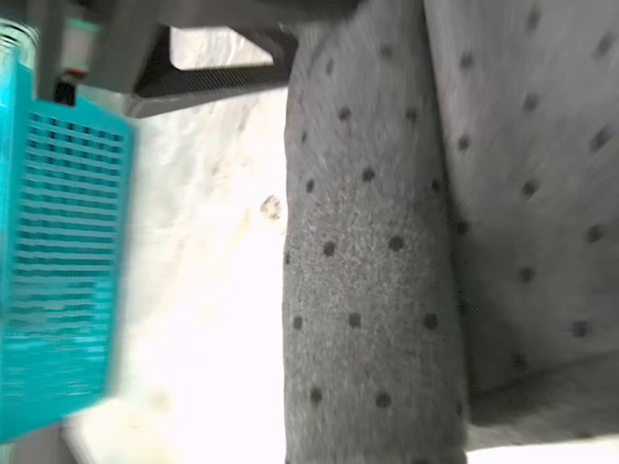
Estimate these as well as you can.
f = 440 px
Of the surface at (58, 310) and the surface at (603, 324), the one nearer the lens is the surface at (603, 324).
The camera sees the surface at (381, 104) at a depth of 14.1 centimeters.
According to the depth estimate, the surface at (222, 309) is 27.9 centimeters from the camera.
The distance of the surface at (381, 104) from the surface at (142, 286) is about 32.2 centimeters.
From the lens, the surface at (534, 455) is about 11.7 centimeters away.
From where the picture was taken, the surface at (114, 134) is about 44.7 centimeters away.
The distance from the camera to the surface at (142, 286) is 40.1 centimeters.
